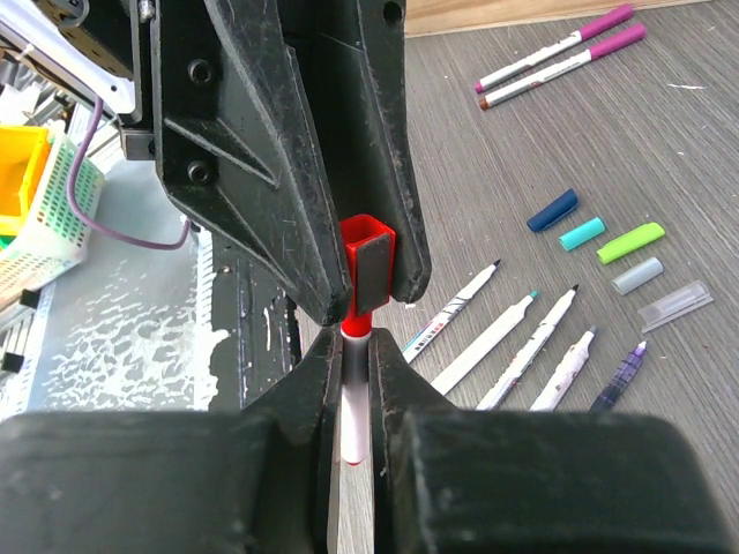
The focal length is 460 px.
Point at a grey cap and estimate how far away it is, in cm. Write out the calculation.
Location: (648, 270)
Opposite edges: (616, 289), (660, 262)
Size in the image = √((660 − 616)² + (289 − 262)²) = 52 px
True size ≈ 3.2 cm
Distance = focal length × true size ÷ size in the image = 460 × 3.2 ÷ 52 = 28.3 cm
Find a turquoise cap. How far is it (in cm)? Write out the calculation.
Location: (594, 227)
Opposite edges: (563, 244), (602, 222)
Size in the image = √((602 − 563)² + (244 − 222)²) = 45 px
True size ≈ 3.1 cm
Distance = focal length × true size ÷ size in the image = 460 × 3.1 ÷ 45 = 31.7 cm
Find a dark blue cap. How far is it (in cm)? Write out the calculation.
Location: (562, 207)
Opposite edges: (531, 230), (576, 196)
Size in the image = √((576 − 531)² + (230 − 196)²) = 56 px
True size ≈ 4.1 cm
Distance = focal length × true size ÷ size in the image = 460 × 4.1 ÷ 56 = 33.7 cm
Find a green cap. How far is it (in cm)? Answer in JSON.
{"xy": [648, 233], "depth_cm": 30.4}
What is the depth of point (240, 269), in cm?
51.9
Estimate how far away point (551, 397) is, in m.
0.293
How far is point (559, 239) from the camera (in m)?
0.342
